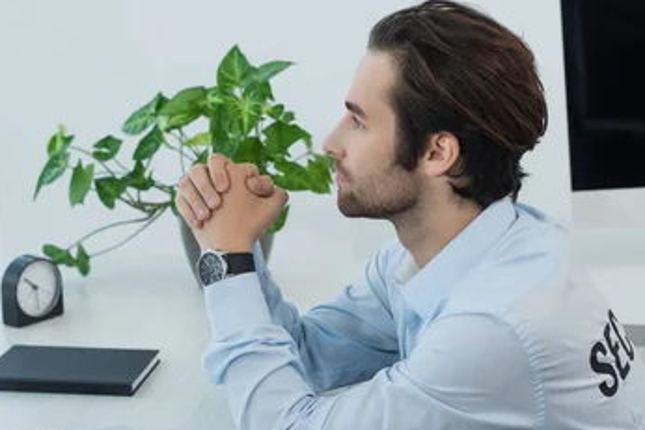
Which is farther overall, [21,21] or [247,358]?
[21,21]

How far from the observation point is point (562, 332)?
1.48 metres

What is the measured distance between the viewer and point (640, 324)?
2115 mm

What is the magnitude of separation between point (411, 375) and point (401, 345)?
300mm

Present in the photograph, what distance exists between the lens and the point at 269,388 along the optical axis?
153 cm

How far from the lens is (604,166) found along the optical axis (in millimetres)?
2373

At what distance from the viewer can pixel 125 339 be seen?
6.79 ft

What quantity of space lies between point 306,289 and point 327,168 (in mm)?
228

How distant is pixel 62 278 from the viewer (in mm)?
2361

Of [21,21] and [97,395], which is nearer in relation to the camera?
[97,395]

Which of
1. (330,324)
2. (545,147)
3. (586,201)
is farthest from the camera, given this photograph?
(545,147)

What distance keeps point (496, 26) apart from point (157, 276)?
95 centimetres

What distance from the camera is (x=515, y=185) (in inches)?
67.0

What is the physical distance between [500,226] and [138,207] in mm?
875

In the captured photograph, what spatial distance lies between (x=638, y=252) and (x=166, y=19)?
1058 millimetres

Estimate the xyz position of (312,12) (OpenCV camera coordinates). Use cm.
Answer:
(-2, -40, 288)

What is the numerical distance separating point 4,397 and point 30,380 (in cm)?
4

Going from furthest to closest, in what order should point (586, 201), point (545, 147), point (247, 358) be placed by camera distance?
point (545, 147)
point (586, 201)
point (247, 358)

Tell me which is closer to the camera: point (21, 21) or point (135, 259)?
point (135, 259)

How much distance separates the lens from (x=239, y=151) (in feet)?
7.16

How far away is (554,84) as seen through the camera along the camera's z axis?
2.84 meters

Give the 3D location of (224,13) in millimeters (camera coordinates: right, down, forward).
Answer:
(-195, -402, 2917)

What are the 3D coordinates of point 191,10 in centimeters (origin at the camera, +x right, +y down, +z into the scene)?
(-26, -41, 293)
